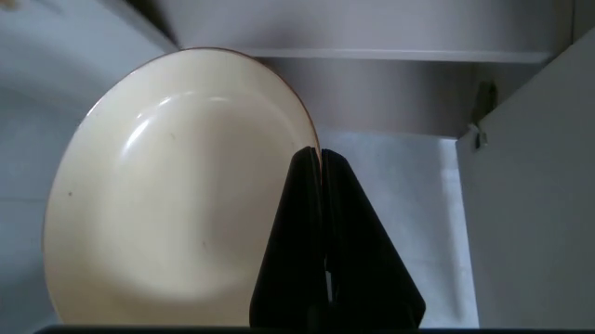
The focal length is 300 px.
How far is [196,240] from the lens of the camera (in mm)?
155

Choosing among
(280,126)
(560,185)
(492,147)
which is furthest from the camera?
(492,147)

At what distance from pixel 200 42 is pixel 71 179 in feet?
0.881

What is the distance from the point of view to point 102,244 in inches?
6.09

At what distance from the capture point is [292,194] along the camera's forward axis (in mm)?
101

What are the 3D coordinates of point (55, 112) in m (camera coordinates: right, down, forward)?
(-0.514, -0.113, 0.645)

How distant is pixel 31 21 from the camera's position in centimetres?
30.0

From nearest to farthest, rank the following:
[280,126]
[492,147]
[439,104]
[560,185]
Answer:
[280,126], [560,185], [492,147], [439,104]

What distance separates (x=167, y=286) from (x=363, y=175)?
589 mm

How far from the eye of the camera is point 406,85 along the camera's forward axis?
1.908 ft

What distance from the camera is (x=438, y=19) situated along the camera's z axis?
308mm

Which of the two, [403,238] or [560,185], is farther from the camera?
[403,238]

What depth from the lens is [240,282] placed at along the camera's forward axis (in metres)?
0.145

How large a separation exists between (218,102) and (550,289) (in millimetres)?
358

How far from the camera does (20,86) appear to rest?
0.528 m

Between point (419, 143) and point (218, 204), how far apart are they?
2.022 feet

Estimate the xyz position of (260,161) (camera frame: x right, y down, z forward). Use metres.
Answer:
(-0.018, -0.002, 0.152)

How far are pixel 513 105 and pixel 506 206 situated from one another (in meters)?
0.126

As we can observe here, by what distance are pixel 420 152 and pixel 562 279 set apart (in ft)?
1.376

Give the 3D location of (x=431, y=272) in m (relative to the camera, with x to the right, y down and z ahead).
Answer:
(0.279, 0.221, 0.631)

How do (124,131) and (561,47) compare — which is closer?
(124,131)

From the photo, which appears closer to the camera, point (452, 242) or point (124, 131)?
point (124, 131)

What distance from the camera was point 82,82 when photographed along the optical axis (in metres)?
0.461
